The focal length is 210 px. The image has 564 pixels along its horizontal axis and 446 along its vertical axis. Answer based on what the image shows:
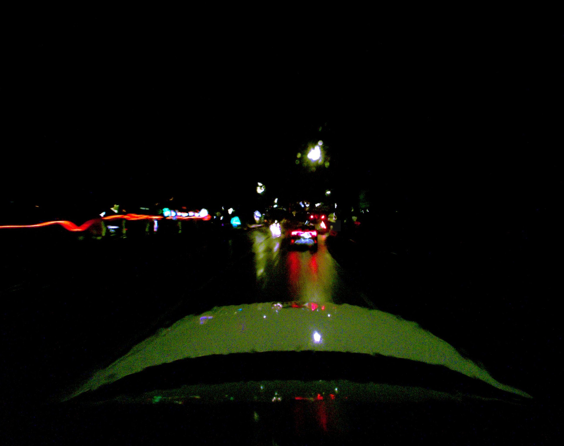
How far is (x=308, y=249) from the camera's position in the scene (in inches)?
495

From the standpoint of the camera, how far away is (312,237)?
12.5 metres

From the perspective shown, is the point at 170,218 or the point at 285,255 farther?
the point at 170,218

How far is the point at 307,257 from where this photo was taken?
12.4m

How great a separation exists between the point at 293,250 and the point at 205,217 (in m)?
38.8

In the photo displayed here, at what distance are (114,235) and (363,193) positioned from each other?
17123mm

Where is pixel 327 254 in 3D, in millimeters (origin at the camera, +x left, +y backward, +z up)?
(-2148, -10866, -1642)

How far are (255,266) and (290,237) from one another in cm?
539

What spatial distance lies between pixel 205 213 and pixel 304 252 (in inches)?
1591

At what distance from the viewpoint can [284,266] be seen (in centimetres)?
738

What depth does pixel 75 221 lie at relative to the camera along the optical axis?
32.8 meters

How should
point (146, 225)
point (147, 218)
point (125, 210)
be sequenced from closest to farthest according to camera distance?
point (125, 210) < point (147, 218) < point (146, 225)

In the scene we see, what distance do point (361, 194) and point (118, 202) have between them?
1679 cm

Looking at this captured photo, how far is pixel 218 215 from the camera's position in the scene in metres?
26.0

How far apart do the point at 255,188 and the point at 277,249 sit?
33.2 metres

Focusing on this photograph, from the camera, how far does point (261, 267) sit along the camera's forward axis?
726cm

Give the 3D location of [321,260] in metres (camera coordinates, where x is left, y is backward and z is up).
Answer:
(-1.50, -9.02, -1.63)

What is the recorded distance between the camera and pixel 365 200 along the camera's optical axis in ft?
31.1

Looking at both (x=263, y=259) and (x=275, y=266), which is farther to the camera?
(x=263, y=259)

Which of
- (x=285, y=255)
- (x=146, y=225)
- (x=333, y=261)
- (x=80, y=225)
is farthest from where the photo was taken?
(x=146, y=225)

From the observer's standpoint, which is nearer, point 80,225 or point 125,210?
point 125,210

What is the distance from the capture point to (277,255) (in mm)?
10157

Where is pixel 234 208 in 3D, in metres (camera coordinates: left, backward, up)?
(9.55, -38.71, 2.30)
